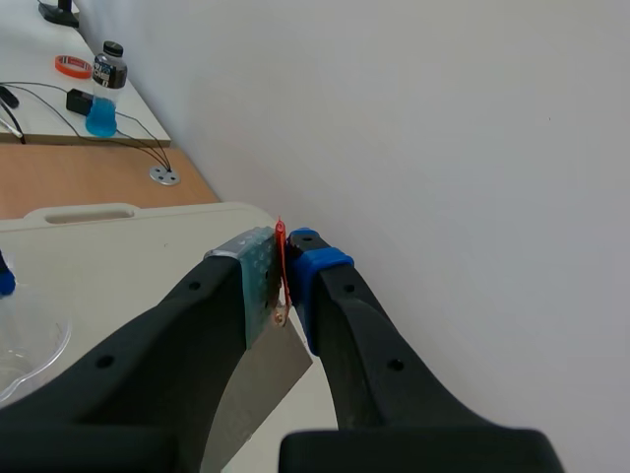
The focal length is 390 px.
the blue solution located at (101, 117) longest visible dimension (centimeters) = 9.1
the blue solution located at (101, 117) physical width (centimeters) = 6.0
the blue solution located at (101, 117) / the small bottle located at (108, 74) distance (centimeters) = 12.4
